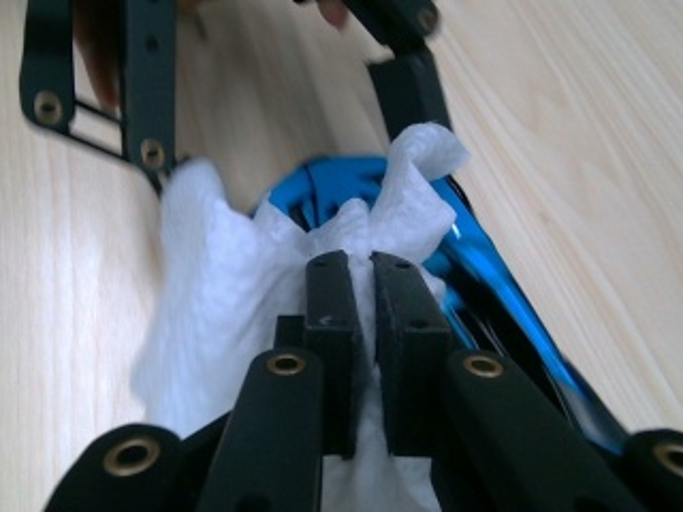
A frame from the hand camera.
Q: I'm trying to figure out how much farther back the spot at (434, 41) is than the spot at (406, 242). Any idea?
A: Estimated 4.4 inches.
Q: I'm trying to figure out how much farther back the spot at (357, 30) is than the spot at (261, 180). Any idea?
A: Estimated 1.6 inches.
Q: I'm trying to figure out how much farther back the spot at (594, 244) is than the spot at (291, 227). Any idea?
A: Estimated 2.6 inches.
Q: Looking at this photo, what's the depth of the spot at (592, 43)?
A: The depth is 8.9 inches.
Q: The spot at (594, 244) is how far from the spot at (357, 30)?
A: My estimate is 5.1 inches.
